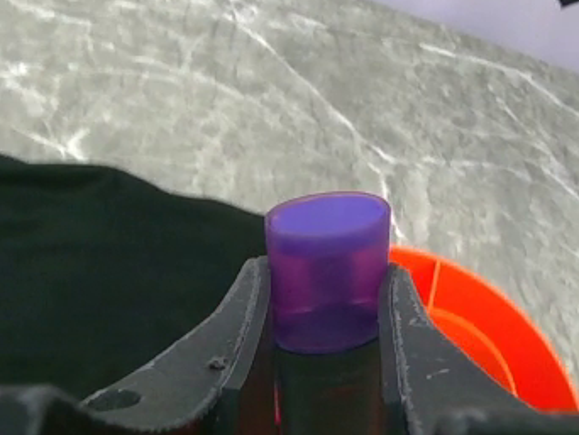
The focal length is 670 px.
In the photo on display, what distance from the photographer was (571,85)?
552mm

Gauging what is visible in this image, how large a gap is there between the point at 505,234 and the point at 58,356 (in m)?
0.280

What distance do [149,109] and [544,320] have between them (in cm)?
28.0

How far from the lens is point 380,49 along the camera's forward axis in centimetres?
52.1

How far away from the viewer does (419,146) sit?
46.3 centimetres

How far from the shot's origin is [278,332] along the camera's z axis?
0.429 ft

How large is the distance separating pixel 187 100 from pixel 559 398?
0.965ft

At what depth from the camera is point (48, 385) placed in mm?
272

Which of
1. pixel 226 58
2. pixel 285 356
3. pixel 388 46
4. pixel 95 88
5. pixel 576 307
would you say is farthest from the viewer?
pixel 388 46

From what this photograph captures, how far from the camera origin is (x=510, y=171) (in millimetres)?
467

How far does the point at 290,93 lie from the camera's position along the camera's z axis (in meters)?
0.468

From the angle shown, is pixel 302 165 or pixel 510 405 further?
pixel 302 165

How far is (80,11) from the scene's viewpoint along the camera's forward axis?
474 mm

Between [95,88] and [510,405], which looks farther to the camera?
[95,88]

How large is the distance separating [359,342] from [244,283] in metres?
0.027

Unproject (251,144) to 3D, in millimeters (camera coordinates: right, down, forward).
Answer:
(-23, -47, 431)

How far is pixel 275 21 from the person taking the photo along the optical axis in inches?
20.28

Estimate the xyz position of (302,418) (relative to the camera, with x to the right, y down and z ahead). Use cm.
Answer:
(0.3, 4.3, 14.4)

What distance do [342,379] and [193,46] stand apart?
0.380m

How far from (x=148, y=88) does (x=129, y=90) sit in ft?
0.038

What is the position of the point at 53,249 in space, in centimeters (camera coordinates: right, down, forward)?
(-11.2, 1.5, 33.1)

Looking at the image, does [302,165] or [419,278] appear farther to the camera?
[302,165]

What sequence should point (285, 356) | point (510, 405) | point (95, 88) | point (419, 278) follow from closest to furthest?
point (510, 405) < point (285, 356) < point (419, 278) < point (95, 88)
